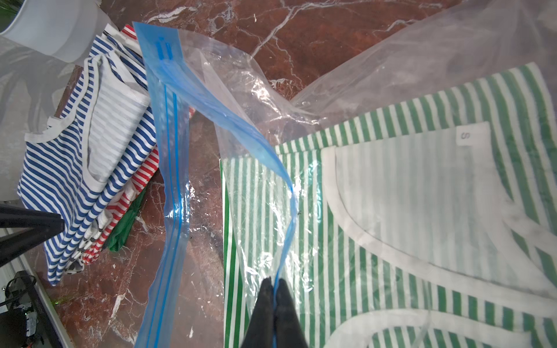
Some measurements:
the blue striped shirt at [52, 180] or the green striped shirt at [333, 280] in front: the green striped shirt
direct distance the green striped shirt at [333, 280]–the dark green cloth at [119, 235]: 12.1 inches
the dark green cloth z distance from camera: 11.6 inches
